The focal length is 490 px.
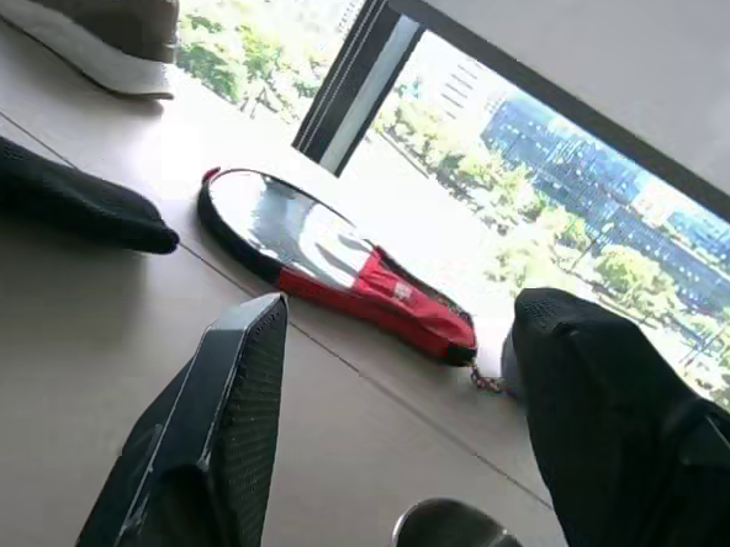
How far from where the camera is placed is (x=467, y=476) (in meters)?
0.307

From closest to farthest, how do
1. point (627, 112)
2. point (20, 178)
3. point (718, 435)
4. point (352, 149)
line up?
point (718, 435)
point (20, 178)
point (627, 112)
point (352, 149)

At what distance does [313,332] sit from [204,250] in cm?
10.0

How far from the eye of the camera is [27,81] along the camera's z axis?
0.404m

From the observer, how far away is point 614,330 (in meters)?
0.073

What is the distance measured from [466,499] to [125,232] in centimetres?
25.4

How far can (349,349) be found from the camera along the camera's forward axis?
0.358 m

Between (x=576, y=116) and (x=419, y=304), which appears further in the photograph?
(x=576, y=116)

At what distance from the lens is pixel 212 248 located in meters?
0.365

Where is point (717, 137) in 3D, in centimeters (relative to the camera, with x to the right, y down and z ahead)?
(48.4, -18.8, 67.4)

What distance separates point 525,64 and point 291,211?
1.572 ft

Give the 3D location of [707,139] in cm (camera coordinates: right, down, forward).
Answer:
(47.4, -18.6, 67.8)

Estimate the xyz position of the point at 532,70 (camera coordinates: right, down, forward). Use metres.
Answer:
(0.251, -0.304, 0.731)

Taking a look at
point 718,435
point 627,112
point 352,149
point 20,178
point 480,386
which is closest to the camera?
point 718,435

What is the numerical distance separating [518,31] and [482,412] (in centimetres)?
58.1

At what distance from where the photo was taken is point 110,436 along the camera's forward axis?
0.193 metres

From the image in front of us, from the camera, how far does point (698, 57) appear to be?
64.9 centimetres

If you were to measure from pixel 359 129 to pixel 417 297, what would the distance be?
0.581m

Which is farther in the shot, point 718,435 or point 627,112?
point 627,112

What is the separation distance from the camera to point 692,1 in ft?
2.070

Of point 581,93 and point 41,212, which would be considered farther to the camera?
point 581,93

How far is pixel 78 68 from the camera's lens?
0.482 metres
